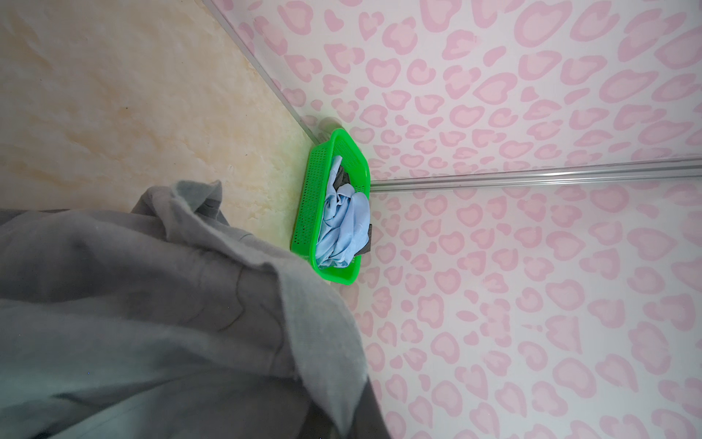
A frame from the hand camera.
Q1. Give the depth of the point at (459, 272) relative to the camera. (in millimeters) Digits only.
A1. 714

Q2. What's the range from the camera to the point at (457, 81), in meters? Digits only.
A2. 0.508

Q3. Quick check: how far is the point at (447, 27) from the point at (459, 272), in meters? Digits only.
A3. 0.563

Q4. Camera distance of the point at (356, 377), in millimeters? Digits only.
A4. 74

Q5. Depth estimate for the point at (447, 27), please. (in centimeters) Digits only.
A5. 42.6

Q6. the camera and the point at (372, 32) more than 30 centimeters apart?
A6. yes

